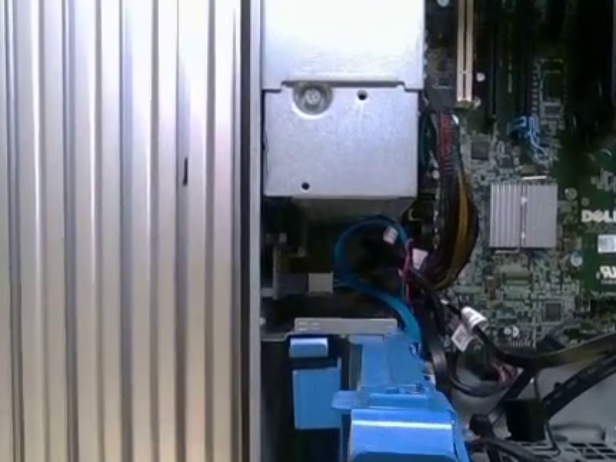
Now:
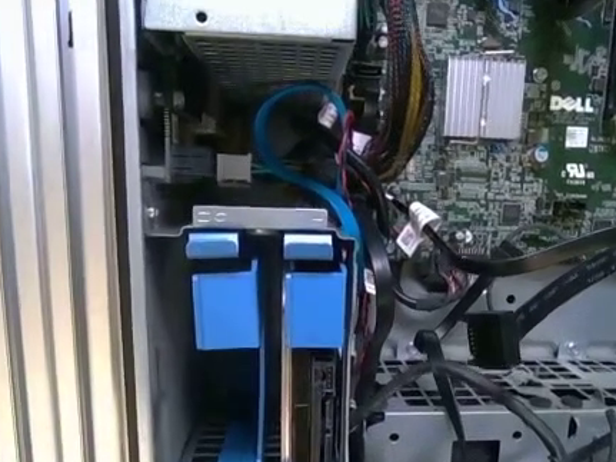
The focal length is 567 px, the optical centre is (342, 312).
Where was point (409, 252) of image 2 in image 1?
[462, 348]
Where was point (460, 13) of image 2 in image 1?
[499, 148]
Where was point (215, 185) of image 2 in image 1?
[305, 296]
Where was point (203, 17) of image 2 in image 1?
[306, 186]
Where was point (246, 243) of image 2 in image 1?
[333, 346]
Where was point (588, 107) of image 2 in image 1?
[615, 218]
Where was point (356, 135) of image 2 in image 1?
[415, 252]
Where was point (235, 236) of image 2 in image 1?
[325, 340]
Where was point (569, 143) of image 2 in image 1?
[601, 249]
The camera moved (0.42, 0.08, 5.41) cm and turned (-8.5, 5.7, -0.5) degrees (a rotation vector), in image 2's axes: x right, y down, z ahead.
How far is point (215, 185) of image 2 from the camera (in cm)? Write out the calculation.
Match in image 1: (305, 296)
Lens distortion: small
Without the rotation = (305, 296) rotated by (8.5, -5.7, 0.5) degrees = (247, 209)
Parallax in x = 247 - 215 = 32 px
Pixels from centre = 247 - 342 = -95 px
Depth = (focal length * move right - pixels from centre * move ahead) / parallax = (567 * 0.42 - (-95) * 5.41) / 32 = (238.14 - (-513.95)) / 32 = 752.09 / 32 = 23.5 cm
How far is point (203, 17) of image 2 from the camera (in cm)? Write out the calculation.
Match in image 1: (306, 186)
Lens distortion: small
Without the rotation = (306, 186) rotated by (8.5, -5.7, 0.5) degrees = (247, 91)
Parallax in y = 91 - 17 = 74 px
Pixels from centre = 91 - 312 = -221 px
Depth = (focal length * move down - pixels from centre * move ahead) / parallax = (567 * 0.08 - (-221) * 5.41) / 74 = (45.36 - (-1195.61)) / 74 = 1240.97 / 74 = 16.8 cm
